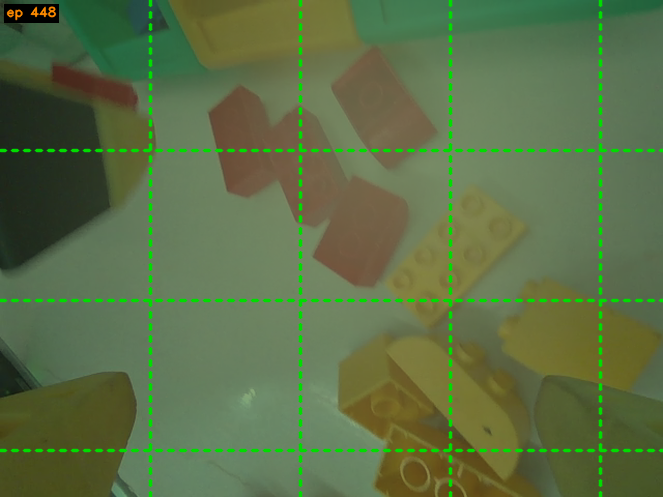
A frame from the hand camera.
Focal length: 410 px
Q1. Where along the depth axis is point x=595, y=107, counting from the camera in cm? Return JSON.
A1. {"result_cm": 17.0}

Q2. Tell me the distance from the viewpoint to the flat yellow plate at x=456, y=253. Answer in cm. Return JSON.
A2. {"result_cm": 18.5}

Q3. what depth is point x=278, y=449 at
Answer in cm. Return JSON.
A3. {"result_cm": 23.8}

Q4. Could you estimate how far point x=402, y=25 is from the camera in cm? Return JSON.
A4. {"result_cm": 18.6}

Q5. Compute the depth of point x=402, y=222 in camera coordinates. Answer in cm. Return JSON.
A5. {"result_cm": 20.0}

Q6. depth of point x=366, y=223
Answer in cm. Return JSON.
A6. {"result_cm": 19.8}

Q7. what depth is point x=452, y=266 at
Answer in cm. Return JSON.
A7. {"result_cm": 18.5}

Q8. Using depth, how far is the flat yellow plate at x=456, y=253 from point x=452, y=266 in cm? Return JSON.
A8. {"result_cm": 0.6}

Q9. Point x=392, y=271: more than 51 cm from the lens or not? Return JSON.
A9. {"result": false}

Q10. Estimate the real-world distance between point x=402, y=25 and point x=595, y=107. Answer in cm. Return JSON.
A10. {"result_cm": 9.1}

